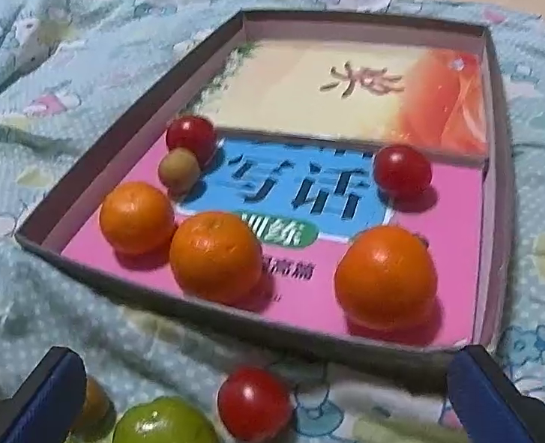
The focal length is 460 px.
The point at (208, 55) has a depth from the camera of 35.8 centimeters.
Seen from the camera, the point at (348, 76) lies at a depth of 31.9 centimeters.
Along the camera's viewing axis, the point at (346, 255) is 17.5 centimeters out.
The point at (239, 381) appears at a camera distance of 16.8 centimeters.
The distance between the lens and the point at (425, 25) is 34.9 centimeters.
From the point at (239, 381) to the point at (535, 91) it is 30.0 centimeters.
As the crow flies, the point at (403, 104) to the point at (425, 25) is 11.8 centimeters.
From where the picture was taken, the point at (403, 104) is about 28.6 centimeters away.
